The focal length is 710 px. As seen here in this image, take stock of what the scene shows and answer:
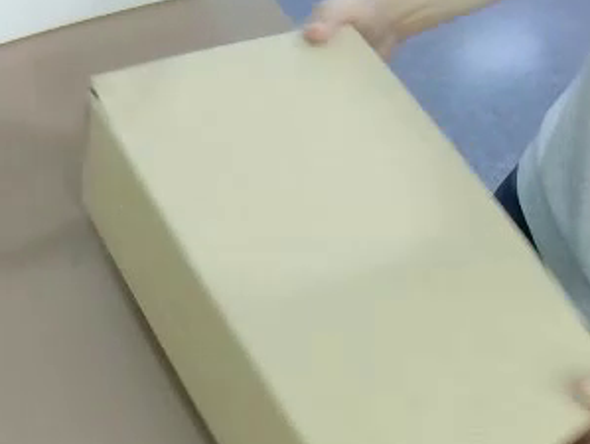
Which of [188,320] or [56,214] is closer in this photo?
[188,320]

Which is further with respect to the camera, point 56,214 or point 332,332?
point 56,214

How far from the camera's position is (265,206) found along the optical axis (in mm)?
463

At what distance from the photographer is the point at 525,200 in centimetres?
77.8

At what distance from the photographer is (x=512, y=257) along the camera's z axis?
0.487 m

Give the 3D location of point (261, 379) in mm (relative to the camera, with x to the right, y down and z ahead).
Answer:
(-19, 90, 400)

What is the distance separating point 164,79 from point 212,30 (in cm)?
24.7

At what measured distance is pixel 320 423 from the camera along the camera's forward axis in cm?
38.9

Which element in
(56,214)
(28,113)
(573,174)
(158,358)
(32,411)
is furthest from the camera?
(573,174)

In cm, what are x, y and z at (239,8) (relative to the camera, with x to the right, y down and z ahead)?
(-5.8, -23.5, 76.1)

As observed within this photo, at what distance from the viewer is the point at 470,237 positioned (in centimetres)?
48.9

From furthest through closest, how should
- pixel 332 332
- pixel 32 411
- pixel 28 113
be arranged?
pixel 28 113 > pixel 32 411 > pixel 332 332

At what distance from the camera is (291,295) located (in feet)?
1.413

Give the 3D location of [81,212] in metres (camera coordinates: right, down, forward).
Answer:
(-0.177, -0.011, 0.578)

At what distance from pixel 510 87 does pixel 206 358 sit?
212.3 centimetres

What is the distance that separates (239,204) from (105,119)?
0.112 meters

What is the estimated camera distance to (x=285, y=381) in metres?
0.399

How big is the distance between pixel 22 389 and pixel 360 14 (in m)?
0.406

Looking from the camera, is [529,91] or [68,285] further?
[529,91]

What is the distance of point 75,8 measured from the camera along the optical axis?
2.243 feet

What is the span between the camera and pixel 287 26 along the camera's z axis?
75.9 cm

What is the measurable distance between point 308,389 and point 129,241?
7.11 inches

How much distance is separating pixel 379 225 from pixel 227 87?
15.0cm
